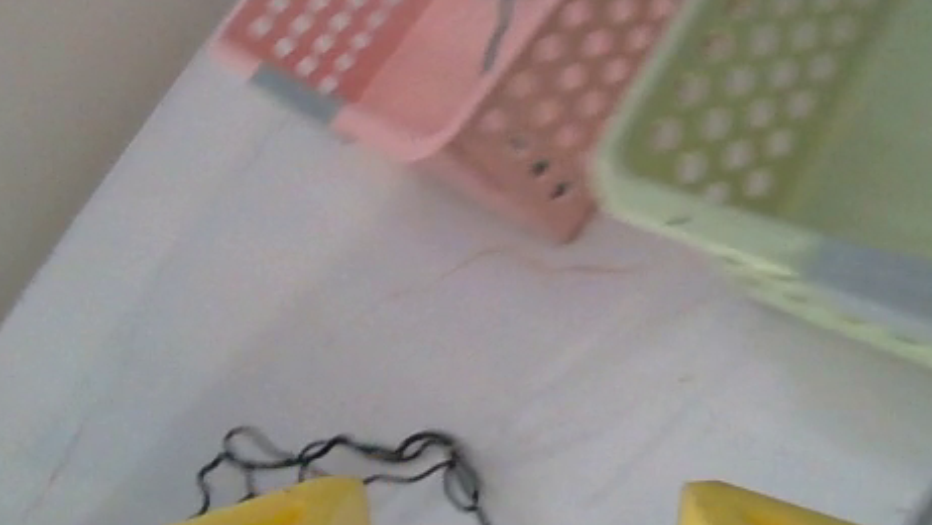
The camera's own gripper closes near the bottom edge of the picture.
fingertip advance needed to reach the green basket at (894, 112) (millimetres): 172
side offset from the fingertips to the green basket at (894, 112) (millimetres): right: 118
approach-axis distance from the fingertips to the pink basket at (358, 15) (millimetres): 360
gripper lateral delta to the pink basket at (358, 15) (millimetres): left: 87
